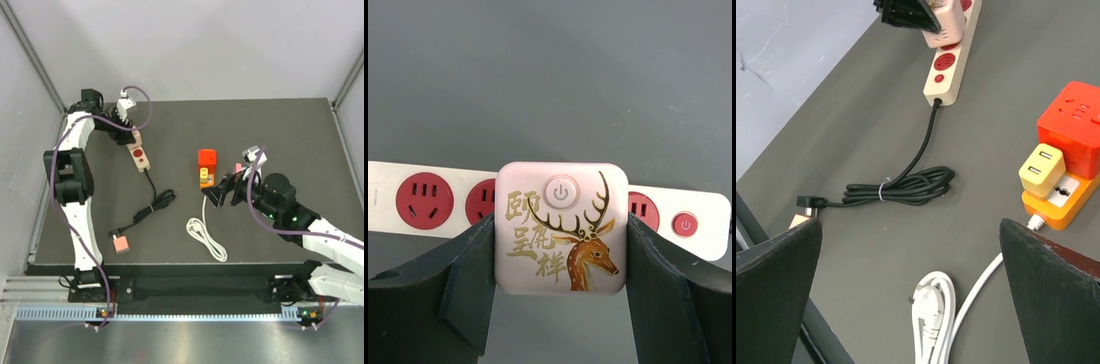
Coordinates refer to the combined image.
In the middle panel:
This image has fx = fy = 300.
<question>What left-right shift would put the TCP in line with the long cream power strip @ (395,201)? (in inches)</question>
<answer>Left 4.2 in.</answer>
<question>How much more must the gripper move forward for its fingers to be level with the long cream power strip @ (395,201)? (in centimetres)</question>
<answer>3.1 cm.</answer>
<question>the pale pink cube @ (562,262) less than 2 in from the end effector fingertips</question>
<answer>Yep.</answer>
